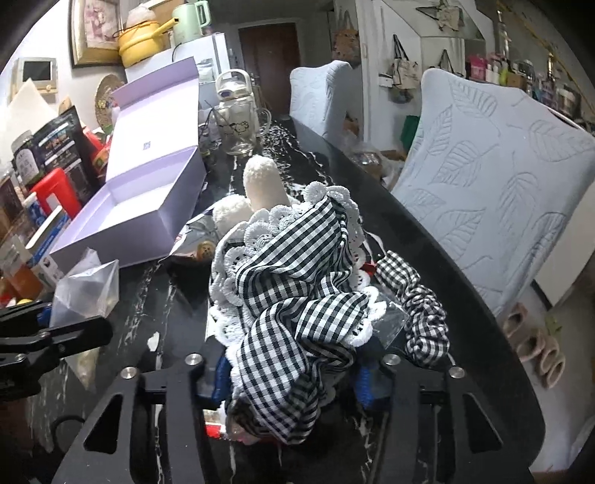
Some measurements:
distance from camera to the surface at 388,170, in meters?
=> It's 1.607 meters away.
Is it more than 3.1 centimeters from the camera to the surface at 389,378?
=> yes
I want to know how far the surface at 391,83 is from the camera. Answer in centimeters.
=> I'd estimate 141.0 centimeters.
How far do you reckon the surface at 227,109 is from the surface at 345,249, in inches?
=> About 21.0 inches, straight-line.
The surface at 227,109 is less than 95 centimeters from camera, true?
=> yes
